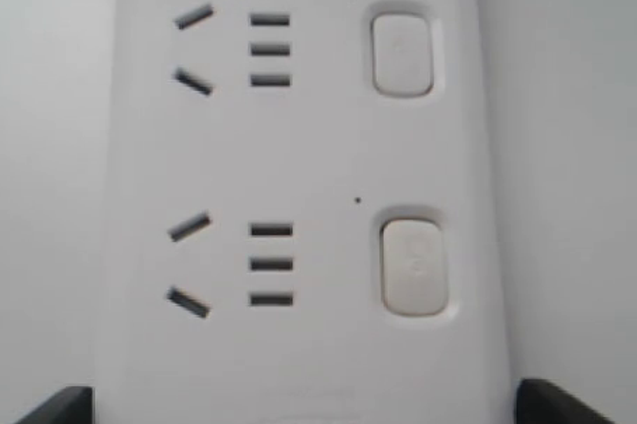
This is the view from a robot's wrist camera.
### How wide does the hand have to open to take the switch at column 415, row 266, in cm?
1.1 centimeters

